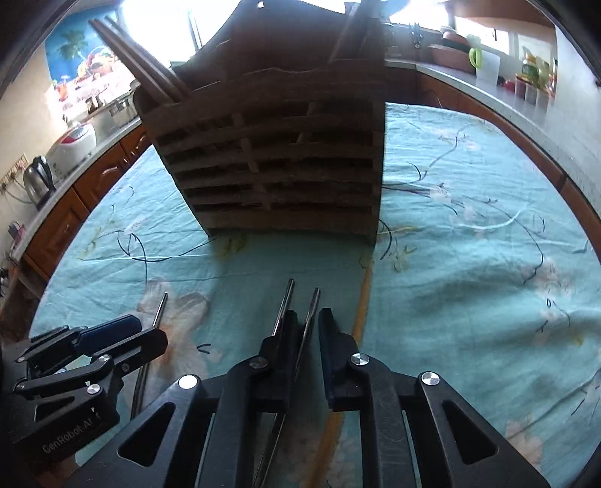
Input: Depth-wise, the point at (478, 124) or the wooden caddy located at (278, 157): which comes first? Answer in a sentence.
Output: In this photo, of the point at (478, 124) and the wooden caddy located at (278, 157), the one closer to the camera is the wooden caddy located at (278, 157).
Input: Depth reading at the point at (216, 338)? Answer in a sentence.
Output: In this image, the depth of the point at (216, 338) is roughly 5.0 in.
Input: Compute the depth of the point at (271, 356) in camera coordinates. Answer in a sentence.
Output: The range from the camera to the point at (271, 356) is 3.2 in.
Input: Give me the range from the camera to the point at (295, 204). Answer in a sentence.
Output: The depth of the point at (295, 204) is 5.6 in.
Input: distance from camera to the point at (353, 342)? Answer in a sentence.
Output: In this image, the depth of the point at (353, 342) is roughly 3.6 in.
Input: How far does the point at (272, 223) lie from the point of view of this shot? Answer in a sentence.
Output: The photo places the point at (272, 223) at a depth of 6.3 in.
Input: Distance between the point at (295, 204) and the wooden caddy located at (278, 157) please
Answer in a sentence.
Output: The distance separating the point at (295, 204) and the wooden caddy located at (278, 157) is roughly 1.4 in.
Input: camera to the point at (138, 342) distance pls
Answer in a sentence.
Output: The photo places the point at (138, 342) at a depth of 4.0 in.
